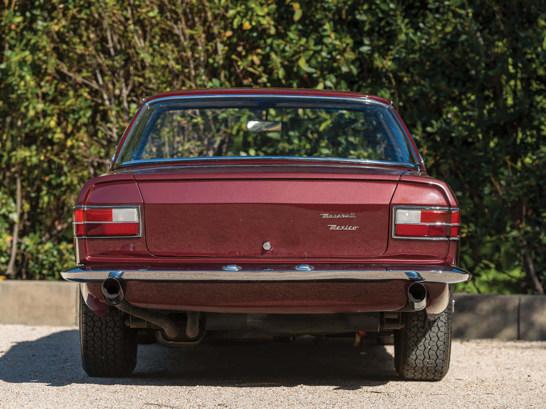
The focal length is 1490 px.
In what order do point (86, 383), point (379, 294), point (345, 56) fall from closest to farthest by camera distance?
point (379, 294)
point (86, 383)
point (345, 56)

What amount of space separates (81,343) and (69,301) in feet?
16.4

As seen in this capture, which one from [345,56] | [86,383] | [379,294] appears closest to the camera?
[379,294]

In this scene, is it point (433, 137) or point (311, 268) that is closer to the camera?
point (311, 268)

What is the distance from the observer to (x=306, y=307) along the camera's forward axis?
7017 millimetres

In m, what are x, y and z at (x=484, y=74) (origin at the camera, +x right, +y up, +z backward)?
(1.92, 1.17, -13.53)

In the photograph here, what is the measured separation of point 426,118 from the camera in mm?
13922

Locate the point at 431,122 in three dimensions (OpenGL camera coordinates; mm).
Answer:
(1483, 766, -13985)

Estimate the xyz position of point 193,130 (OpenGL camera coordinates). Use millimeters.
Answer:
(-741, 698, -13973)

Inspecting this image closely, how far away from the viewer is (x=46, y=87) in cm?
1424

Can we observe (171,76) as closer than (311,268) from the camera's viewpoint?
No

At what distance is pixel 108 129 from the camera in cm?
1524

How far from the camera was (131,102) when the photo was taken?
50.3 ft

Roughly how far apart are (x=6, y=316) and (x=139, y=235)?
6.51m

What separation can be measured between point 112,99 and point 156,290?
8.12 meters

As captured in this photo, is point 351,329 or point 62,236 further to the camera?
point 62,236

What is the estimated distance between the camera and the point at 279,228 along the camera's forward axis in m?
7.13

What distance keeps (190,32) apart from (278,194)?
23.3ft

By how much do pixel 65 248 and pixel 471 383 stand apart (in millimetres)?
6486

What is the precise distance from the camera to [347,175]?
7170 millimetres

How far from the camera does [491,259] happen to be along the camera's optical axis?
48.5 feet

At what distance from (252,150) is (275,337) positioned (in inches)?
186

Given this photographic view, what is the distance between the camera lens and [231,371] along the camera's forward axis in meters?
9.38
